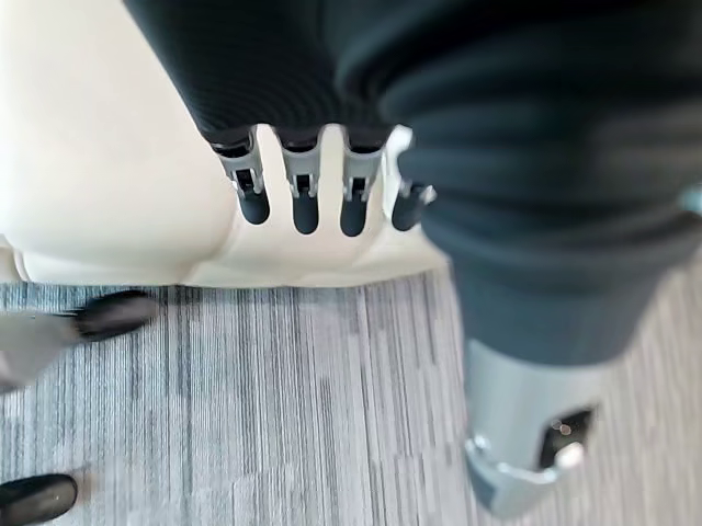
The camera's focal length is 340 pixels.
Query: From the point at x=566, y=450, how far is the point at x=91, y=336?
A) 46.5 centimetres
B) 99.5 centimetres
C) 68.0 centimetres
Result: C
Query: How far off is the point at x=684, y=194 from whoever took this picture?
A) 10.3 centimetres
B) 5.9 centimetres
C) 17.9 centimetres
Result: B
Query: If I'm looking through this camera, how far away is the point at x=566, y=450?
A) 5.0 centimetres
B) 8.9 centimetres
Result: B
Query: For this image, is the point at x=534, y=388 less than 10 centimetres away from the camera?
A) Yes
B) No
Result: A
Query: How much depth separates the point at x=476, y=479 from the point at x=91, y=336?
A) 45.0 centimetres
B) 22.1 centimetres
Result: A
Query: Along the viewing direction, how far away is the point at x=202, y=378?
A) 242.1 centimetres
B) 469.9 centimetres
C) 124.8 centimetres
D) 64.3 centimetres
Result: D
Query: Judge whether the point at x=422, y=283 lies more than 60 centimetres away from the camera.
A) Yes
B) No
Result: A
Query: Say how far the point at x=476, y=479 is from the point at x=684, y=194.
A) 6.2 centimetres
B) 9.6 centimetres
C) 15.0 centimetres
Result: B
